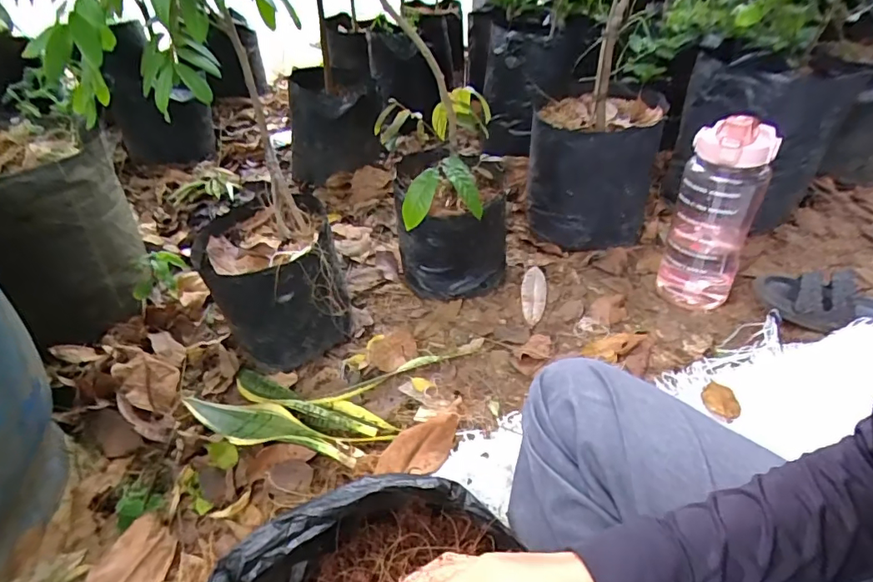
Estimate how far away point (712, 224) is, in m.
0.755
